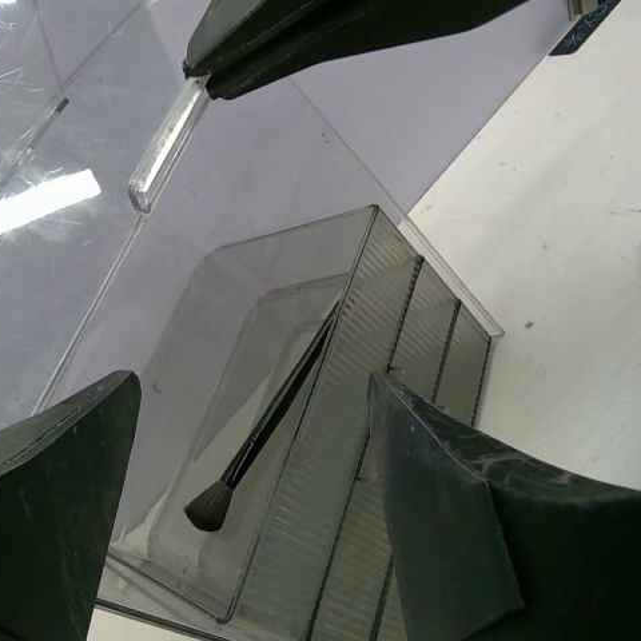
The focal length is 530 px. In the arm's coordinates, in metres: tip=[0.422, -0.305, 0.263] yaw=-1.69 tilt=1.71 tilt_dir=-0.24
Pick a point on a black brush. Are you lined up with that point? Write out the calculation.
Black brush: pixel (259, 433)
Spot straight below the gripper: (573, 630)
Offset right in the picture ≈ -0.114 m
Offset up in the picture ≈ 0.115 m
Picture right, in the arm's axes = (cos(yaw), sin(yaw)) = (cos(-1.69), sin(-1.69)) = (-0.119, -0.993)
Picture up, in the arm's axes = (-sin(yaw), cos(yaw)) = (0.993, -0.119)
Move = offset right · picture right + offset up · picture up = -0.114 · (-0.119, -0.993) + 0.115 · (0.993, -0.119) = (0.128, 0.100) m
New position = tip + move = (0.422, -0.305) + (0.128, 0.100) = (0.550, -0.205) m
Length of the move = √(0.128² + 0.100²) = 0.162 m
Lined up (within 0.02 m)? 0.162 ≥ 0.02, so no
